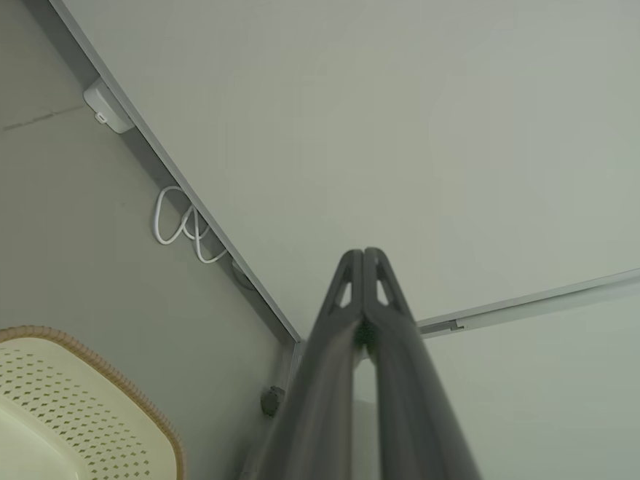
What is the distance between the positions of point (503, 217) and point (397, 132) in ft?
0.951

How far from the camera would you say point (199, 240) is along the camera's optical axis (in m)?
0.869

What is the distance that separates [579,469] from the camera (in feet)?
3.881

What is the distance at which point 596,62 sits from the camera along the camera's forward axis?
1.685 feet

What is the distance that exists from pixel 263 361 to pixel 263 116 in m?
0.606

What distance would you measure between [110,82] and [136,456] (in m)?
0.605

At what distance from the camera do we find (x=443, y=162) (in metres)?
0.657

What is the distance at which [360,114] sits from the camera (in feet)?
2.083

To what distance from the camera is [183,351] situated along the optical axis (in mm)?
741

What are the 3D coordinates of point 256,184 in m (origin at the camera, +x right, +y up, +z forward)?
(-0.125, 0.113, 0.751)

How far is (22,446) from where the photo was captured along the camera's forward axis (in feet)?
1.503

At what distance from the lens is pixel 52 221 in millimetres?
592

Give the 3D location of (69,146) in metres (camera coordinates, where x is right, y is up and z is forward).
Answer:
(-0.420, 0.159, 0.653)

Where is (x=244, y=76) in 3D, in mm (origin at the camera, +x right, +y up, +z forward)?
(-129, 283, 633)

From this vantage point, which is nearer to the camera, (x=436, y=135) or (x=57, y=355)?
(x=57, y=355)

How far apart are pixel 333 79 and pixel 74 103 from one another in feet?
1.527

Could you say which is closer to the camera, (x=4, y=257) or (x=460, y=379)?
(x=4, y=257)

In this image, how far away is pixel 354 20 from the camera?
0.554 m

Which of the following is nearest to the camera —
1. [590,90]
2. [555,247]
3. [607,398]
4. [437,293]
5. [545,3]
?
[545,3]

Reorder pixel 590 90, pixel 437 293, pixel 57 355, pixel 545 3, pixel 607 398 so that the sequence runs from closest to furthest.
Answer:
1. pixel 57 355
2. pixel 545 3
3. pixel 590 90
4. pixel 437 293
5. pixel 607 398

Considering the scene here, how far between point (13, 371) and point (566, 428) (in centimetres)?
138.5

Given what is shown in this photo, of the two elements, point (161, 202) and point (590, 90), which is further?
point (161, 202)

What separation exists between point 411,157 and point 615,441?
1.244m
